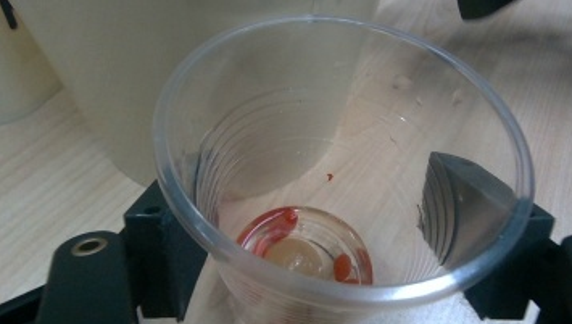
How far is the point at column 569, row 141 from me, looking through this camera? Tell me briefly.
I'd say 19.5 centimeters.
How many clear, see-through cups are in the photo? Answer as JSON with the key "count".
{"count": 1}
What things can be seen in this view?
A clear cup with bits of red residue inside, a large cream-coloured container behind it, black gripper parts and a light wooden tabletop are in view.
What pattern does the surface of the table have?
The table has a light wood-grain pattern.
